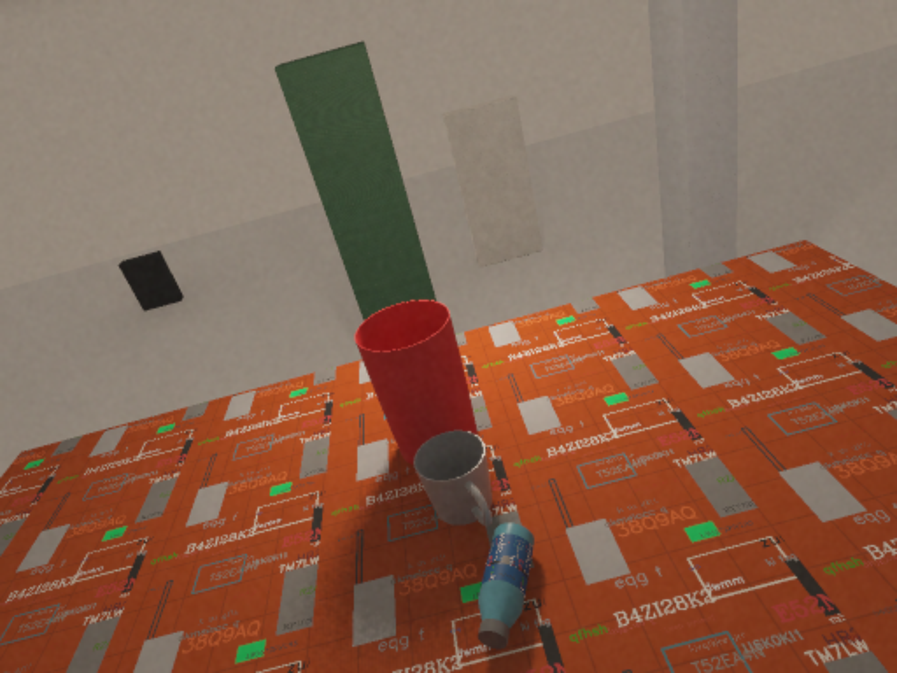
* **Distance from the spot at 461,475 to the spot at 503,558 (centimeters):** 10.9
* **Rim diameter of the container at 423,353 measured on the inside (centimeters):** 13.0
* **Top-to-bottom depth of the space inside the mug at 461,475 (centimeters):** 8.2
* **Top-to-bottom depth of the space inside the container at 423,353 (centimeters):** 20.1
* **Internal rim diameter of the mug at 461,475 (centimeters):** 8.8
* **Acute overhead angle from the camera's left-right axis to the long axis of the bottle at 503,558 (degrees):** 74
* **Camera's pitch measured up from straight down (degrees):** 61
